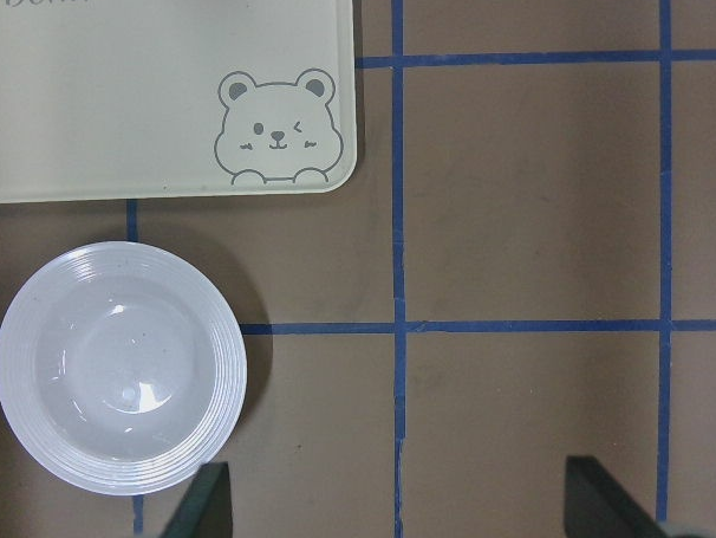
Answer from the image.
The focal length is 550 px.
Prompt: I'm checking: the spot at pixel <559, 280> further than 600 millimeters from the camera?
Response: no

Prompt: Can you measure the spot at pixel <429, 155> to the spot at pixel <207, 238>?
Response: 215 millimeters

Prompt: Distance from camera to the spot at pixel <41, 205>: does it exceed 700 millimeters?
Response: no

Prompt: what's the real distance the spot at pixel <658, 161> to the spot at pixel <261, 26>
Response: 374 millimeters

Prompt: Taking depth into account, what's the distance between the spot at pixel <41, 205> and the spot at pixel <559, 280>?
Response: 479 millimeters

Prompt: Work out how far the spot at pixel <429, 155> is from the camera's viewpoint.
Response: 496 millimeters

